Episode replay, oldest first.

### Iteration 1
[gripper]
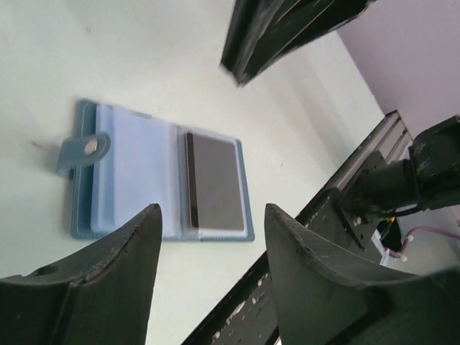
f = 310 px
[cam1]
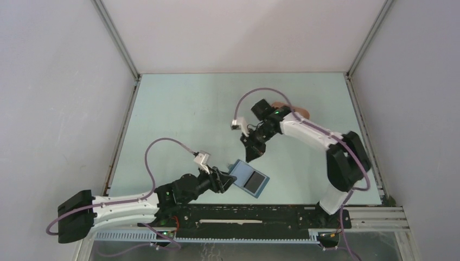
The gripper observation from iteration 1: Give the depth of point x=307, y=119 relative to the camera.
Approx. 43.4 centimeters.

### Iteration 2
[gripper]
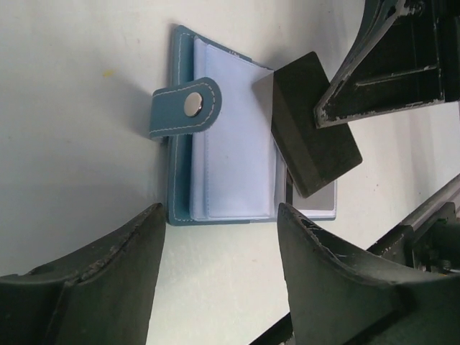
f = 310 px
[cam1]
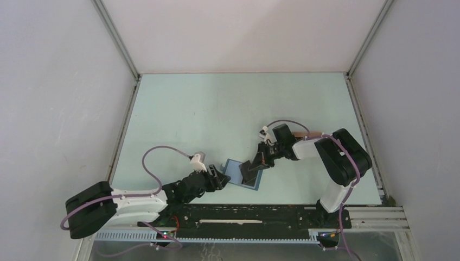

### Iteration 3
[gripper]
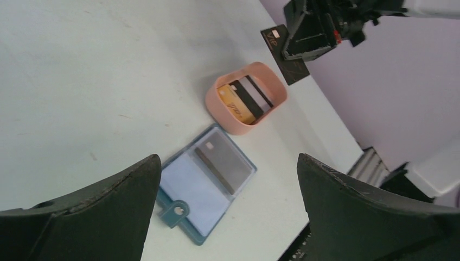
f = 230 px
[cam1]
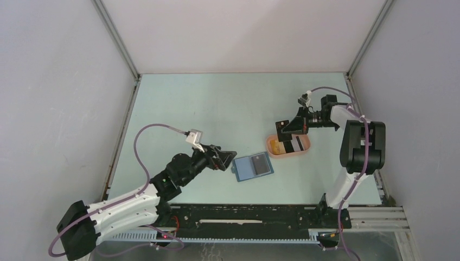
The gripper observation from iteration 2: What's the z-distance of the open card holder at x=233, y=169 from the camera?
Approx. 17.5 centimeters.
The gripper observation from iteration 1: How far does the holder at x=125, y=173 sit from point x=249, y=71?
Approx. 11.5 centimeters.
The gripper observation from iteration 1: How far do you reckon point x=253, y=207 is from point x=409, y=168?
Approx. 23.0 centimeters.
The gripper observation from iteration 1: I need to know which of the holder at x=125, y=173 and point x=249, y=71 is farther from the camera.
The holder at x=125, y=173.
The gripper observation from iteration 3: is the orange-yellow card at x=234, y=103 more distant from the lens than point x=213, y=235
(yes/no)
Yes.
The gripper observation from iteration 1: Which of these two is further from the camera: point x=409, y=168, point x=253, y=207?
Point x=409, y=168.
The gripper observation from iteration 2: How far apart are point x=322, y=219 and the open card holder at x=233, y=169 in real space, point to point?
Approx. 10.8 centimeters.
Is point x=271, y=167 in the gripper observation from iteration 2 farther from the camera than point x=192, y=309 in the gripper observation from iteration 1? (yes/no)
No.
